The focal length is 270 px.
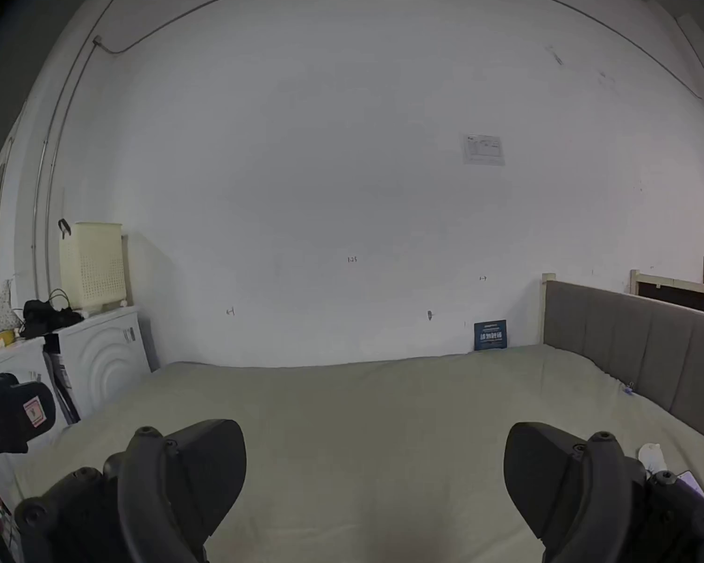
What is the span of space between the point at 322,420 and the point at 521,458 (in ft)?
2.434

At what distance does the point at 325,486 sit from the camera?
0.444m

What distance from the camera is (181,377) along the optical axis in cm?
105.1

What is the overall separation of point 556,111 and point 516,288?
111.3 centimetres

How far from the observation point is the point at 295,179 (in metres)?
1.176

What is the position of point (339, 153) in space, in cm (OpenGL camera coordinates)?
(-6.6, 59.7, -115.2)

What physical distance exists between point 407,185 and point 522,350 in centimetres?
92.1

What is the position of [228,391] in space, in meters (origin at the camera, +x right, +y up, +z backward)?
(-0.497, -0.422, -0.923)

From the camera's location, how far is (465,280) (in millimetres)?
1158

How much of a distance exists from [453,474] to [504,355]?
0.738 meters

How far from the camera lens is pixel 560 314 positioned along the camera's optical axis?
913mm

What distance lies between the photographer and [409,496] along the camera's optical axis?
392 millimetres

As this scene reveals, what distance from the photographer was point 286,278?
3.988ft

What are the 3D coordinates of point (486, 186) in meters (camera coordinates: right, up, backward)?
(0.632, 0.470, -1.114)

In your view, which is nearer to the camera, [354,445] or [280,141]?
[354,445]

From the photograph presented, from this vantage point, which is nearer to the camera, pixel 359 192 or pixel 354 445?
pixel 354 445

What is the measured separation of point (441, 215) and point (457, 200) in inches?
4.49

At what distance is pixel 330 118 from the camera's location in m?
1.138

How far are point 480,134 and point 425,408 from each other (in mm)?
1259

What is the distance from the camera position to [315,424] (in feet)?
2.254
